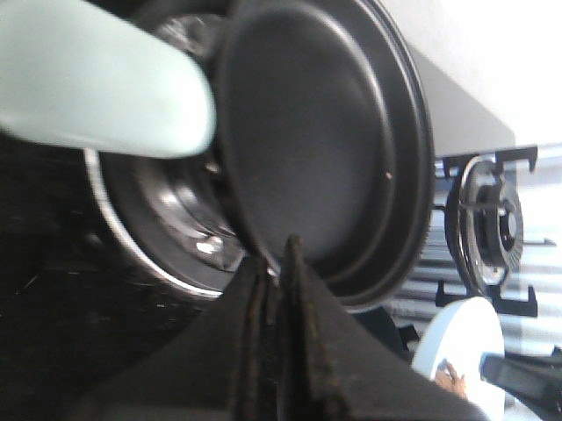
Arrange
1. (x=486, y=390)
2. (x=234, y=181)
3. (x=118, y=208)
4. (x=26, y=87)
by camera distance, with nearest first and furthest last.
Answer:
(x=26, y=87) < (x=234, y=181) < (x=118, y=208) < (x=486, y=390)

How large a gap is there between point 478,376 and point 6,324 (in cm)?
38.4

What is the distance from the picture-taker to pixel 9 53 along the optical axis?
0.078 meters

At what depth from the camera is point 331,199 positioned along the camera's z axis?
23.5cm

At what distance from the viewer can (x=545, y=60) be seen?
2.276 ft

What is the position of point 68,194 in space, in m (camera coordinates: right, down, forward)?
(-0.096, 0.001, 0.194)

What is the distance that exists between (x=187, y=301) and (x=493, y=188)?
1.435 feet

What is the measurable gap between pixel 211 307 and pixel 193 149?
47 mm

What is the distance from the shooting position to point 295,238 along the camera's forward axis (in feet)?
0.432

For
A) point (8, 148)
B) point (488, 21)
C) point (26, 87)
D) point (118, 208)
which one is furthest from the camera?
point (488, 21)

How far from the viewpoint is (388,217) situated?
258mm

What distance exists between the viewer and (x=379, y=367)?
0.069m

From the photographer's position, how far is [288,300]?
101 millimetres

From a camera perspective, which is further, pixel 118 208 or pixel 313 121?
pixel 313 121

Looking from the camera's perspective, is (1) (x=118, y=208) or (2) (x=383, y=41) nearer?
(1) (x=118, y=208)

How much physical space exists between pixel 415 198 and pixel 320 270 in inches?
3.22

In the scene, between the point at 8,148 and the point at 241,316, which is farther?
the point at 8,148

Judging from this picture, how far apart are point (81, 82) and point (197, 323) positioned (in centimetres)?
5.3

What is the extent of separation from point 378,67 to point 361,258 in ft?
0.375

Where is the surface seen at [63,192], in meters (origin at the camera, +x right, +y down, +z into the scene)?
(-0.097, 0.001, 0.193)

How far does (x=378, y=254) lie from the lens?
0.793 feet

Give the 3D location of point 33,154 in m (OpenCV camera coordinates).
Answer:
(-0.106, -0.016, 0.186)

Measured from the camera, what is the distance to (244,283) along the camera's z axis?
0.104 meters
